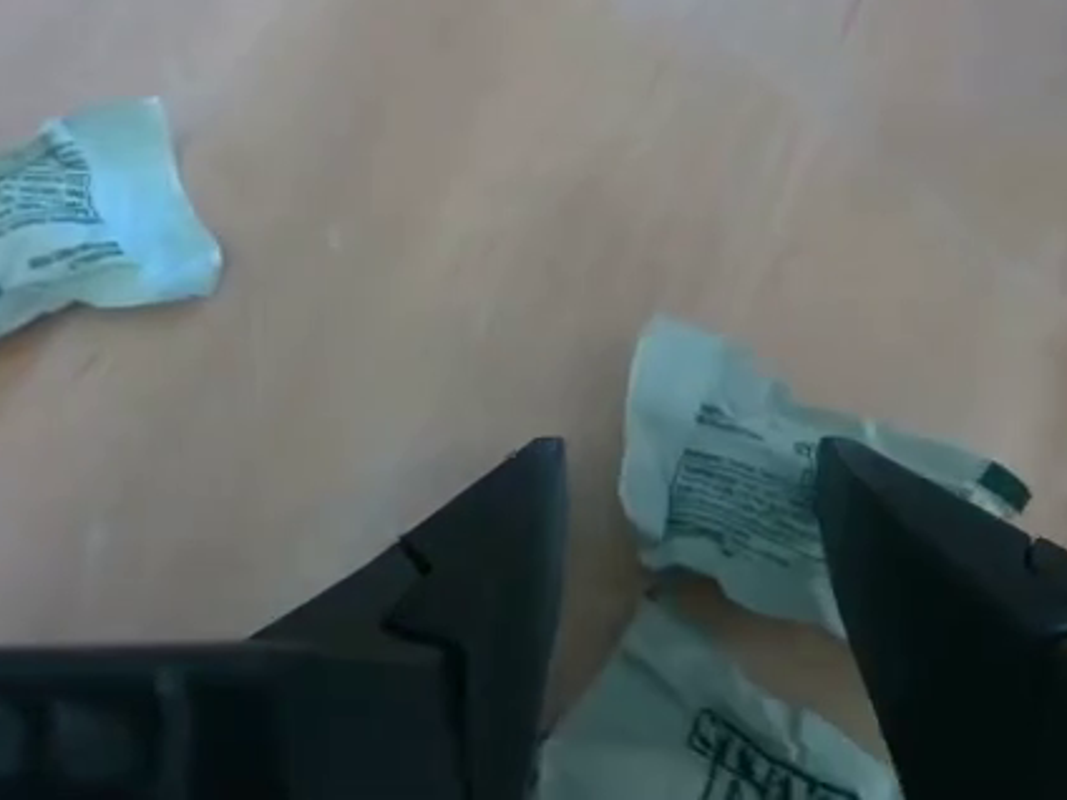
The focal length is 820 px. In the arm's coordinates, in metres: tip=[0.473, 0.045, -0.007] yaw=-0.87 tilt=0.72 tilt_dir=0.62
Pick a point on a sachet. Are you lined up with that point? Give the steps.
Sachet: at (776, 491)
Spot straight below the gripper: (710, 483)
Error right in the picture ≈ 0.009 m
Error up in the picture ≈ -0.001 m
Picture right, in the arm's axes = (cos(yaw), sin(yaw)) = (cos(-0.87), sin(-0.87)) = (0.645, -0.764)
Picture up, in the arm's axes = (-sin(yaw), cos(yaw)) = (0.764, 0.645)
Move = error right · picture right + error up · picture up = 0.009 · (0.645, -0.764) + (-0.001) · (0.764, 0.645) = (0.005, -0.008) m
New position = tip + move = (0.473, 0.045) + (0.005, -0.008) = (0.478, 0.037) m
Length of the move = √(0.005² + (-0.008)²) = 0.009 m
Lined up (within 0.02 m)? 0.009 < 0.02, so yes
